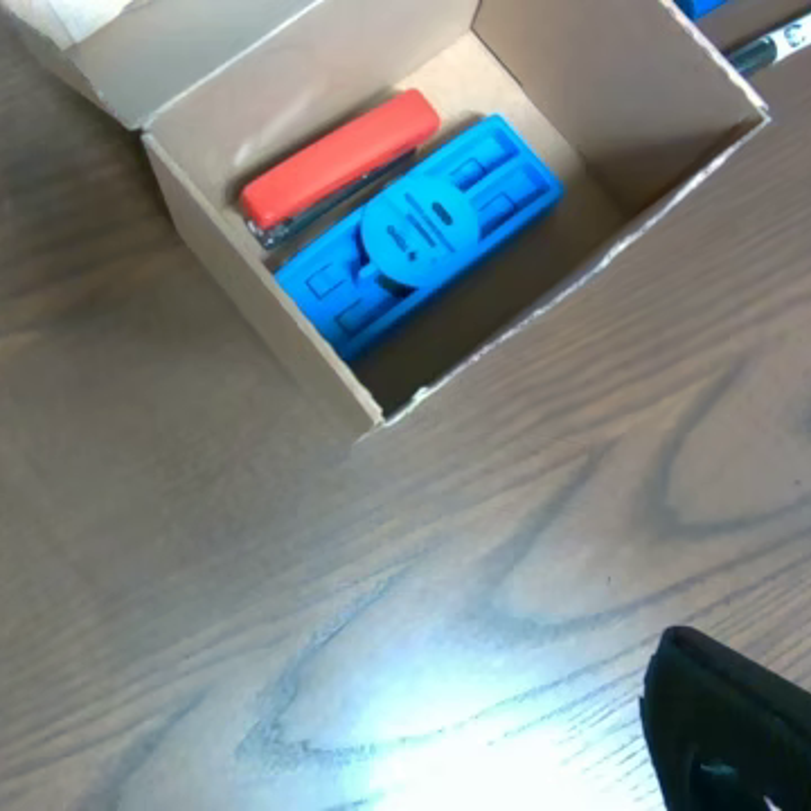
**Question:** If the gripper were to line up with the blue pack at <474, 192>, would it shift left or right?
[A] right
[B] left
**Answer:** [A]

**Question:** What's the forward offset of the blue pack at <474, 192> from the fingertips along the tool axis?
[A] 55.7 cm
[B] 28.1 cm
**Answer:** [B]

